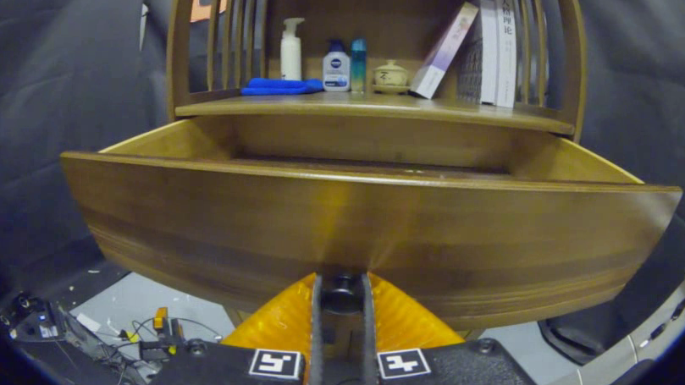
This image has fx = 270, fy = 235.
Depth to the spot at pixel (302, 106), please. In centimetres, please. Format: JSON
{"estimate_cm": 28.6}
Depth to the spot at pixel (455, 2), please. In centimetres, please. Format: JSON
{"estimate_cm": 44.0}
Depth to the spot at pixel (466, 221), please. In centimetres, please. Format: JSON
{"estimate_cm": 12.3}
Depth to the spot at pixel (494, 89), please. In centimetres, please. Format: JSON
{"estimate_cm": 40.2}
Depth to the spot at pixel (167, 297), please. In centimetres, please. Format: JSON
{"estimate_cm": 63.1}
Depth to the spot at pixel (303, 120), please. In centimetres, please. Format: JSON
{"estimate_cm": 40.0}
